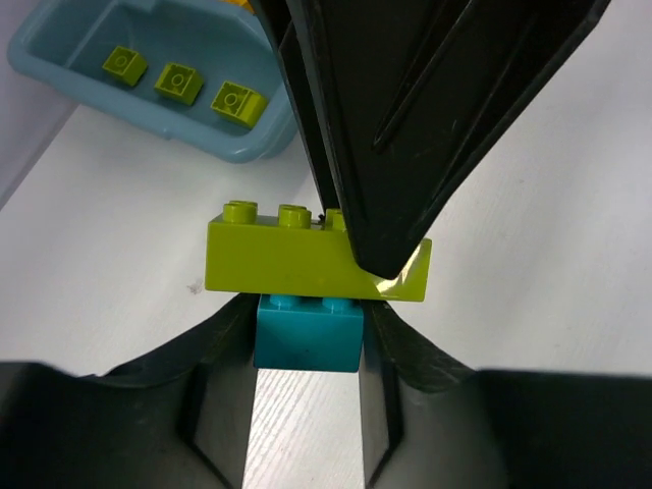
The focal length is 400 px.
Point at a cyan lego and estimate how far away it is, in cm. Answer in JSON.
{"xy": [304, 333], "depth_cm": 11.7}
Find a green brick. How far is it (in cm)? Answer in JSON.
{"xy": [125, 63], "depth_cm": 42.7}
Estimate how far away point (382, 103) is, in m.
0.090
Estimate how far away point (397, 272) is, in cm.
10.9
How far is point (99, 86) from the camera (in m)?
0.334
